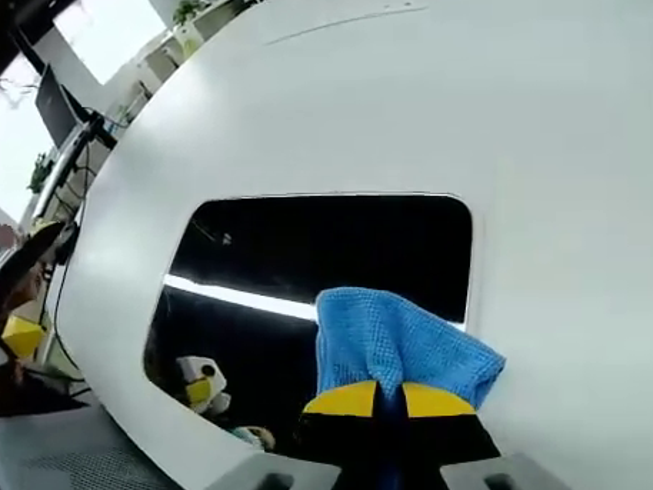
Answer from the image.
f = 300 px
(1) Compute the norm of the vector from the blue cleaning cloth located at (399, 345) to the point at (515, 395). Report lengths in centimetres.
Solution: They're about 6.0 cm apart.
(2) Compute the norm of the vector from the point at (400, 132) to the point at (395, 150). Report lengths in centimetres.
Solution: They're about 2.0 cm apart.
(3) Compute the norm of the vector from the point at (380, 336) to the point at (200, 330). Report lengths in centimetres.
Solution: They're about 13.4 cm apart.
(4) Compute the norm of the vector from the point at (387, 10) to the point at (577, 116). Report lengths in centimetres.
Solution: They're about 35.2 cm apart.
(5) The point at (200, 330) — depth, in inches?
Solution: It's 7.4 in away.
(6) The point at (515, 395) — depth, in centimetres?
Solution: Roughly 10.1 cm.
